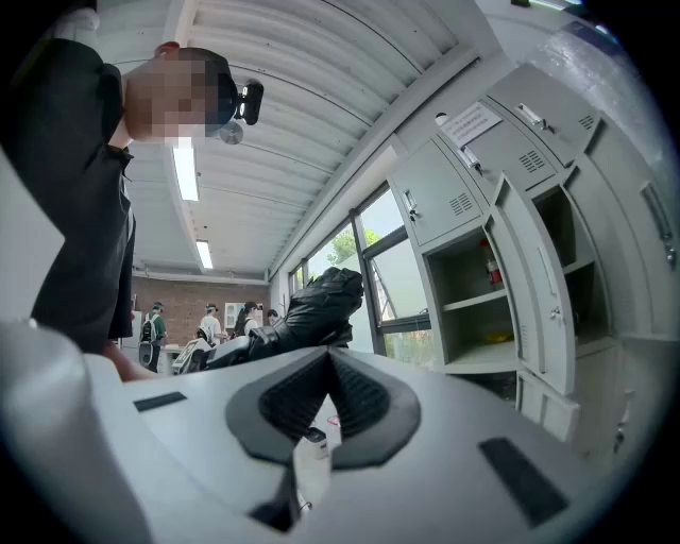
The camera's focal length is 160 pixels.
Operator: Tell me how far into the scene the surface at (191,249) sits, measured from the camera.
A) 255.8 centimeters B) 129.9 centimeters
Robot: A)
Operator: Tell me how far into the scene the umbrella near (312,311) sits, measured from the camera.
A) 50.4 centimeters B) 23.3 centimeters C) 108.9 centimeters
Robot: B)
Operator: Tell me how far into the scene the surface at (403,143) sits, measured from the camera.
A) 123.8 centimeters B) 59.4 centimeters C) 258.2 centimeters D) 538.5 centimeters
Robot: A)
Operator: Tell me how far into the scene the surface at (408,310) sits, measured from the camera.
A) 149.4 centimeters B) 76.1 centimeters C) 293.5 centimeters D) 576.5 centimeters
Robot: A)
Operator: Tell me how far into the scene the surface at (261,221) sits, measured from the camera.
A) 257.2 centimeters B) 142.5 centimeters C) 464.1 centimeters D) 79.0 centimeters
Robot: A)
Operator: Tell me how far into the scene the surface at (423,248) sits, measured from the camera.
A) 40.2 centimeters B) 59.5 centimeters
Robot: B)
